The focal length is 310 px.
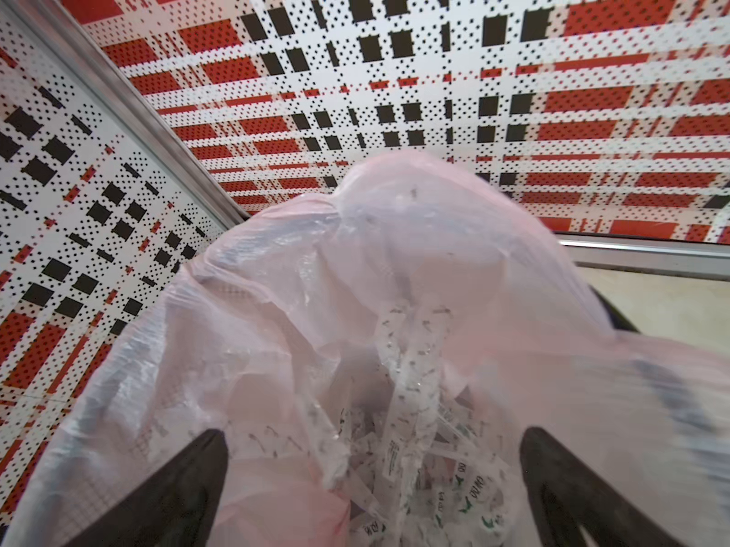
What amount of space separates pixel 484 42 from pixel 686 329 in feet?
1.122

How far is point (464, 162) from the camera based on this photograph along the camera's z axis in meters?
0.378

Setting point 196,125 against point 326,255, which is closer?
point 326,255

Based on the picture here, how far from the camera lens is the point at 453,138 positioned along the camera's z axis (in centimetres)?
35.2

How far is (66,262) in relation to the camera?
0.374 meters

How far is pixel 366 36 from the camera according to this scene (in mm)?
280

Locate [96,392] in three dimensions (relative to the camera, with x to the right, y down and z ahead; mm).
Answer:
(-108, 45, 127)

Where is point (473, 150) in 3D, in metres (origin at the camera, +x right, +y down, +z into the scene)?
(0.129, -0.137, 0.361)

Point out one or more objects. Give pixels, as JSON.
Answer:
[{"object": "pink bag", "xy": [260, 308]}]

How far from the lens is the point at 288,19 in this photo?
11.15 inches

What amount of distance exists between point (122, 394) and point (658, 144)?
452 mm

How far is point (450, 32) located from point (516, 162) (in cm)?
15.9

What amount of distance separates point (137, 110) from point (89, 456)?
0.437 meters

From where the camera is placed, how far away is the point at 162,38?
0.331 meters

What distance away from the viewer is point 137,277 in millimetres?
452

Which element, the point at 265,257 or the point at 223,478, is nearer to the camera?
the point at 223,478

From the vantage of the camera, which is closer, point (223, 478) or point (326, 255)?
point (223, 478)

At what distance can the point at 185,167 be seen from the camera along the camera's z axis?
19.06 inches
